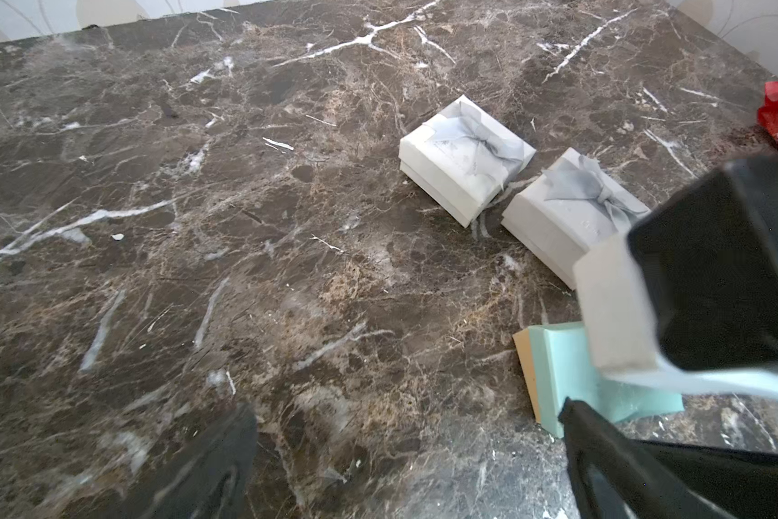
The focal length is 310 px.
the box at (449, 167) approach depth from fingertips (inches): 6
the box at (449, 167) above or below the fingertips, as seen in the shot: above
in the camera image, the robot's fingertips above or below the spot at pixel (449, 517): above
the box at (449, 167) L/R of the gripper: right
